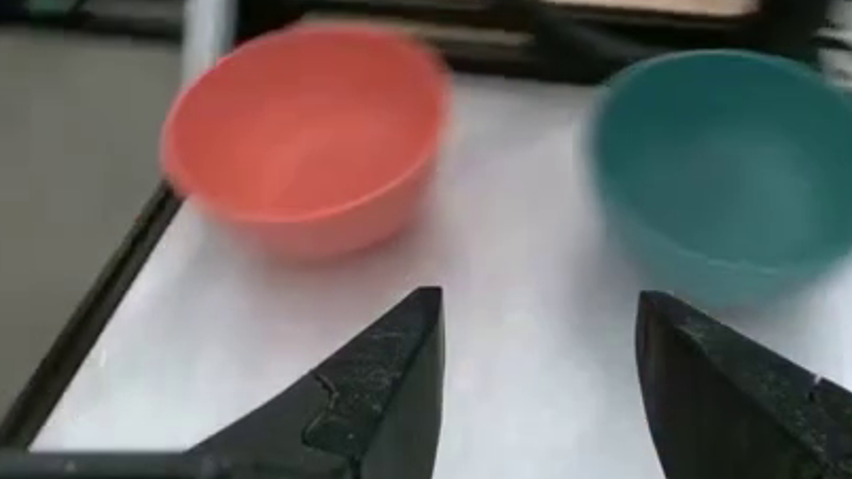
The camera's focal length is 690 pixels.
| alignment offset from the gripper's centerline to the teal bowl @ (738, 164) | 13.9 centimeters right; 6.4 centimeters down |
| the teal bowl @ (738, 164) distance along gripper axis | 28.6 centimeters |
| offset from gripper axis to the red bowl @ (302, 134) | 12.4 centimeters left; 5.7 centimeters down |
